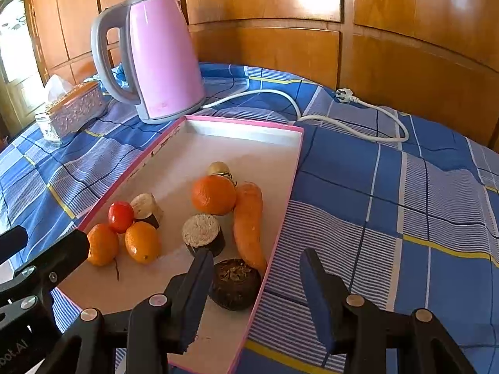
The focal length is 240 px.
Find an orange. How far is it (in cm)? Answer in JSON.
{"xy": [214, 194], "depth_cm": 20.2}
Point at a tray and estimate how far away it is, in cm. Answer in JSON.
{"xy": [260, 152], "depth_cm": 31.8}
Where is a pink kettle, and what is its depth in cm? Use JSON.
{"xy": [159, 62], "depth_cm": 34.1}
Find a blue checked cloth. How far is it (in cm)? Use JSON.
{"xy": [431, 221], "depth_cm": 22.7}
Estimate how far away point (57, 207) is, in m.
0.263
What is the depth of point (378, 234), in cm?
22.3
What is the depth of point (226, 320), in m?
0.164
